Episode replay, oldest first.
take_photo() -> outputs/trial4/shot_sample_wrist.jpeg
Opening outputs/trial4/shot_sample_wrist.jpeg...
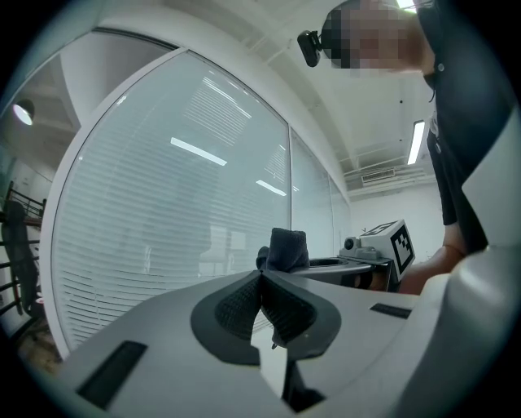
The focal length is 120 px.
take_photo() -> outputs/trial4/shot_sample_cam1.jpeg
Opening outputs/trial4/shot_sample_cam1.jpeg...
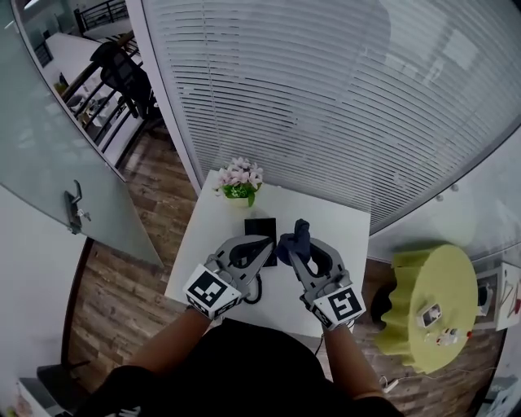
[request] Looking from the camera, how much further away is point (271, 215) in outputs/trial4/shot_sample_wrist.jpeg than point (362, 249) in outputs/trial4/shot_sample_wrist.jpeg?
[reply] Approximately 21.4 inches.
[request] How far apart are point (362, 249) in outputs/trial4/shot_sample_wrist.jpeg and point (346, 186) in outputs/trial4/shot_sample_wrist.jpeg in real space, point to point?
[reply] Approximately 120.3 inches.
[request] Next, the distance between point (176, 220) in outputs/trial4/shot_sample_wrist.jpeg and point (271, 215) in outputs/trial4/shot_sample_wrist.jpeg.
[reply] Approximately 18.3 inches.
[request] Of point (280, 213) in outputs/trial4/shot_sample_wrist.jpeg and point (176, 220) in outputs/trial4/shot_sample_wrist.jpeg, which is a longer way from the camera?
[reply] Point (280, 213) in outputs/trial4/shot_sample_wrist.jpeg.
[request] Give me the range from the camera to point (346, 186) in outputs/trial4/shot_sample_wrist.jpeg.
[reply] Approximately 97.5 inches.
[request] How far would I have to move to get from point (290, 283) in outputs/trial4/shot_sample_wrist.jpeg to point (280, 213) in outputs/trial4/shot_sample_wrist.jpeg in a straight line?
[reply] Approximately 26.6 inches.
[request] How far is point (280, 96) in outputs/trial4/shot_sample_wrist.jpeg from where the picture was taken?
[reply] Approximately 40.0 inches.
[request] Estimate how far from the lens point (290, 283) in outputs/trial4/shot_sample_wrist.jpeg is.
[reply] Approximately 2.4 inches.
